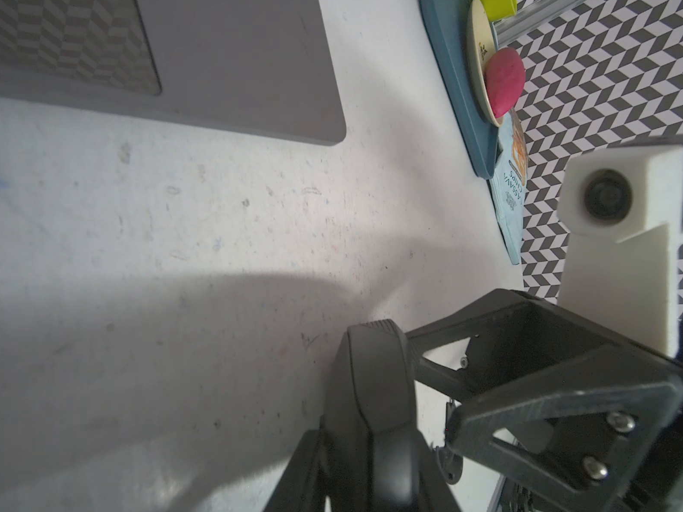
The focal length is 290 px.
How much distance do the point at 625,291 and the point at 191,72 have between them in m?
0.195

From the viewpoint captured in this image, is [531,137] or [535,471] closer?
[535,471]

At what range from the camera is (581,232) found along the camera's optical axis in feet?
0.442

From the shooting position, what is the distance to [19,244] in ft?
0.203

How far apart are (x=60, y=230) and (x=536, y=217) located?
0.791 m

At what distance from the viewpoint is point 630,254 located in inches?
5.10

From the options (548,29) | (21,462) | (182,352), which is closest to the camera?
(21,462)

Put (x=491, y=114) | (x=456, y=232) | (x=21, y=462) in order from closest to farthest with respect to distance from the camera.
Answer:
(x=21, y=462) < (x=456, y=232) < (x=491, y=114)

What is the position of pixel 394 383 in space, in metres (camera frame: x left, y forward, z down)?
(-0.014, 0.075, 0.031)

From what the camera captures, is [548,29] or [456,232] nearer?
[456,232]

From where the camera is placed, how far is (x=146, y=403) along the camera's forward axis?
78mm

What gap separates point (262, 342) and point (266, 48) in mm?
114

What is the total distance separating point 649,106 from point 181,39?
0.824 m

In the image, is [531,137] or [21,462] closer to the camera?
[21,462]

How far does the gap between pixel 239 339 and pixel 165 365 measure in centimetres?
2.5

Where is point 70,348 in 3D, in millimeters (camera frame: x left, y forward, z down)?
(65, 67, 21)

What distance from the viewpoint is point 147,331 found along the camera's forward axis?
7.9 cm

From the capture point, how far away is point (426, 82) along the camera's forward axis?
0.964ft

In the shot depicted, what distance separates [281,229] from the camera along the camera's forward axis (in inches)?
4.81

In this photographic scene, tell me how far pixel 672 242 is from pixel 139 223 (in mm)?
192

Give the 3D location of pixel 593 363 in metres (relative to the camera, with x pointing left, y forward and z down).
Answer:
(-0.096, 0.111, 0.039)

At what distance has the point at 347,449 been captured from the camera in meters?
0.071

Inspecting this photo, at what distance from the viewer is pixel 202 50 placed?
0.328 ft
